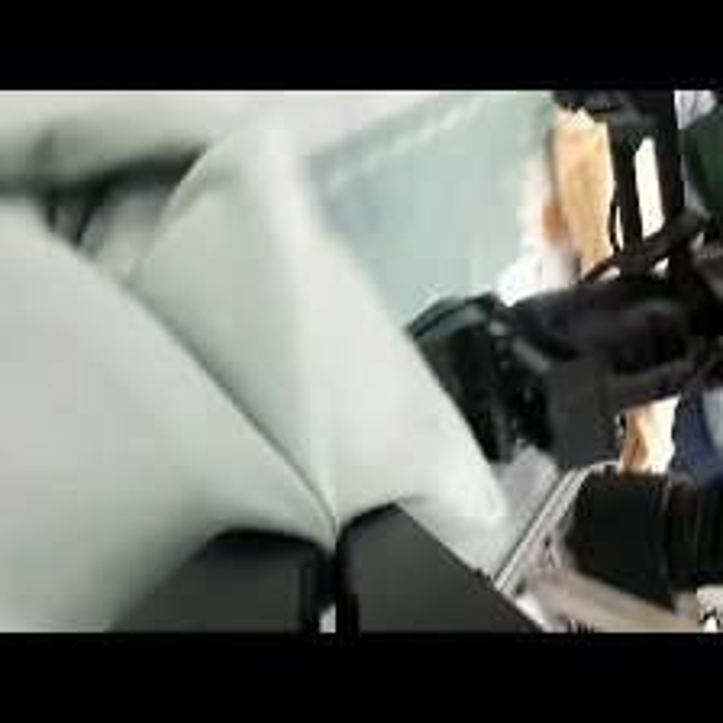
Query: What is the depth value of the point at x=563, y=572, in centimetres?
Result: 60.8
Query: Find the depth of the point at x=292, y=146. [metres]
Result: 0.393
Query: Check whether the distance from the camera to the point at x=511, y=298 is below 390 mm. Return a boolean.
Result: false
